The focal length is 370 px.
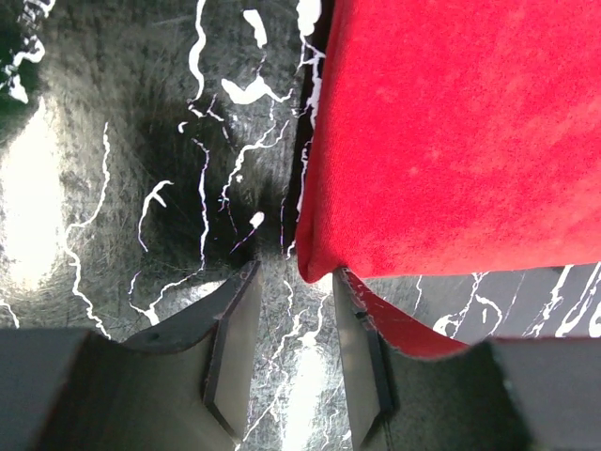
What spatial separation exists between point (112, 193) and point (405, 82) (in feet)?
0.364

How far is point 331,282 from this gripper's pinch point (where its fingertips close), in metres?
0.028

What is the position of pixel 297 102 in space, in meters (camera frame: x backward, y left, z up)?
(-0.136, 0.002, 0.047)

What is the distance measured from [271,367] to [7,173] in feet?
0.432

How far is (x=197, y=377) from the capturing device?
0.063 meters

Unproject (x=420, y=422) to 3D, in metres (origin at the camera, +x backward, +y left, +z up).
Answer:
(-0.054, -0.018, -0.029)

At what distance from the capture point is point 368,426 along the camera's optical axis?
0.077 meters

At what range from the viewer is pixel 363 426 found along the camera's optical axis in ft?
0.270

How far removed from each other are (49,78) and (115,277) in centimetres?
6.8

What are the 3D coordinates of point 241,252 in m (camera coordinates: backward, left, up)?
(-0.149, 0.024, -0.009)

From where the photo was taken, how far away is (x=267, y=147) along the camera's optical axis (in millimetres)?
138

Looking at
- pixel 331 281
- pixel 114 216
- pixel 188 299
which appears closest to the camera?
pixel 114 216

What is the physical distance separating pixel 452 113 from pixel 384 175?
0.121 ft

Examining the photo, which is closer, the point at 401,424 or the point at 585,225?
the point at 401,424

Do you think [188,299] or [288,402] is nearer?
[188,299]

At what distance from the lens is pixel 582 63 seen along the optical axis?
0.519 feet

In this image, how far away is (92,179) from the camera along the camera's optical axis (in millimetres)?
119

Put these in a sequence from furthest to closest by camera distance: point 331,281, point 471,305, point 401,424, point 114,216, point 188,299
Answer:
1. point 471,305
2. point 331,281
3. point 188,299
4. point 114,216
5. point 401,424

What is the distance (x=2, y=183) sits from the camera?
0.110 meters

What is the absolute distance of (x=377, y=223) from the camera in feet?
0.496

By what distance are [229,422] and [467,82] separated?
0.144 metres

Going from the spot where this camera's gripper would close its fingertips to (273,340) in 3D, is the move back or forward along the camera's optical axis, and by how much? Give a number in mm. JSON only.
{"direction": "forward", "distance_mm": 23}

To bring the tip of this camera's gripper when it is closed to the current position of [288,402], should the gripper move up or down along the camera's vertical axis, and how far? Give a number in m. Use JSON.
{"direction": "down", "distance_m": 0.072}

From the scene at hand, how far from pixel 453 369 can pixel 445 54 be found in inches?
5.07

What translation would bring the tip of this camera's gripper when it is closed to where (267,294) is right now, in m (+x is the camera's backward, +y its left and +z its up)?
(-0.012, 0.013, -0.010)

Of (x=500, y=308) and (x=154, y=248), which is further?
(x=500, y=308)

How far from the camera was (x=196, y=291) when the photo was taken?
148 mm
